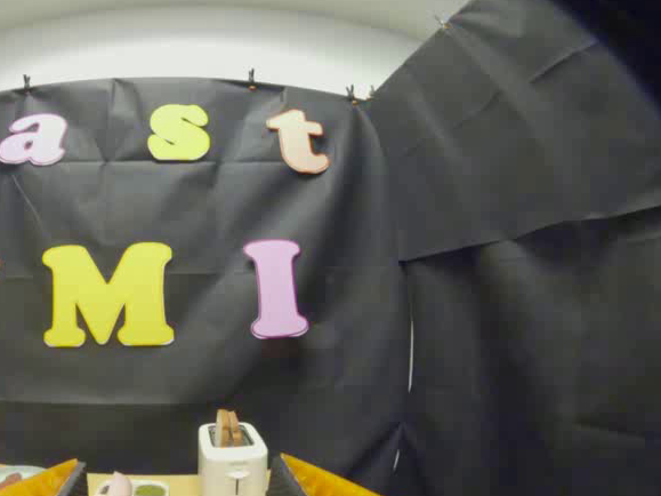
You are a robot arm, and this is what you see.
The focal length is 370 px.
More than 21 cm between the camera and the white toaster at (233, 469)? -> Yes.
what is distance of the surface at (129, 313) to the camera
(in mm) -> Looks like 812 mm.
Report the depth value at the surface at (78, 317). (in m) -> Close to 0.745 m.
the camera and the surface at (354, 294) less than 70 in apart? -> Yes.
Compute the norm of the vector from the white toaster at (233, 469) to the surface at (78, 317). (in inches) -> Around 23.3 in.
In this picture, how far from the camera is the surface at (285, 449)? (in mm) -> 893 mm or so.
